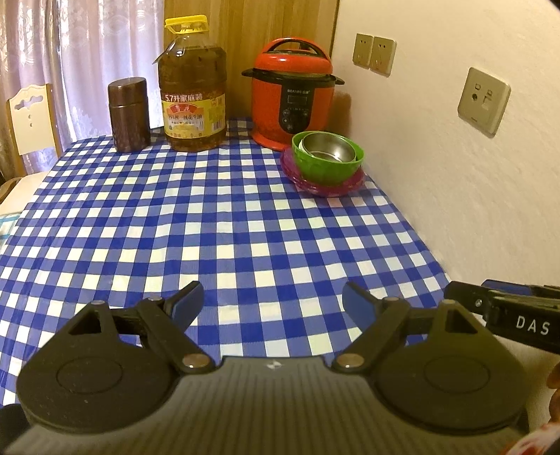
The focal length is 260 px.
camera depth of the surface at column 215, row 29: 55.7 cm
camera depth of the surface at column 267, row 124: 61.5 cm
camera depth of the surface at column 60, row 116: 111.3 cm
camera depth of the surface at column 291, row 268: 39.0 cm
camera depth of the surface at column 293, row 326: 31.8 cm
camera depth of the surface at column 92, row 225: 40.4 cm
